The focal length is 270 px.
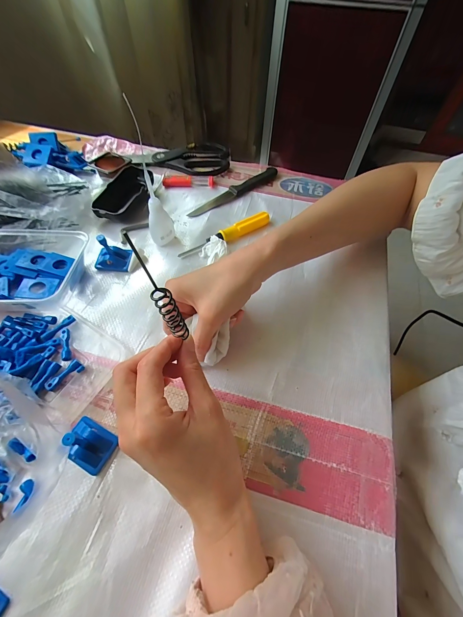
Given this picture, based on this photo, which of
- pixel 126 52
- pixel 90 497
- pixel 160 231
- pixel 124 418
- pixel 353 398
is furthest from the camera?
pixel 126 52

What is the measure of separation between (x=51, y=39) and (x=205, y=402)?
3.723 ft

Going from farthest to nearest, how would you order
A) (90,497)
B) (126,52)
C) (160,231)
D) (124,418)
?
(126,52), (160,231), (90,497), (124,418)

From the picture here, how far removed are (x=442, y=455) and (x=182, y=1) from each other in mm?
1657

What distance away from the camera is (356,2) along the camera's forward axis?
1.37 metres

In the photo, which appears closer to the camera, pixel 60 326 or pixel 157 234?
pixel 60 326

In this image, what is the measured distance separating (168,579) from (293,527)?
102 millimetres

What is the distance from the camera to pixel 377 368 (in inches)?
11.48

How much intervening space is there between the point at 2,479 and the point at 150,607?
158 millimetres

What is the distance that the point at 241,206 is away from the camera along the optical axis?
43.3 cm

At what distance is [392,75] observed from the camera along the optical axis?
1908mm

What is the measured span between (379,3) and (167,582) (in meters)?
2.22

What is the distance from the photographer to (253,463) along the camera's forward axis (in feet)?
0.80

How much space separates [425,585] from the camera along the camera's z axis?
0.935 feet

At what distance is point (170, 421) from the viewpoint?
0.18 m

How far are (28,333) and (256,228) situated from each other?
311 millimetres

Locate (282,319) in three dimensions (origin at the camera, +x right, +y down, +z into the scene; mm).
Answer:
(61, 13, 324)

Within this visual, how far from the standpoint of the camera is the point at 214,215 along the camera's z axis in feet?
1.37

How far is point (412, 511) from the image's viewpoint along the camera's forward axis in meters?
0.31

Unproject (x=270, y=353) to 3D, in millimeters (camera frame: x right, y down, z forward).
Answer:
(43, 50, 305)

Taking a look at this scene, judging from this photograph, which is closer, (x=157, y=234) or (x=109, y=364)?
(x=109, y=364)

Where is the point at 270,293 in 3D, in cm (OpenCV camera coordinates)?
(4.8, -1.8, 33.9)

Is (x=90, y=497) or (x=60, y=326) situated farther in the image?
(x=60, y=326)
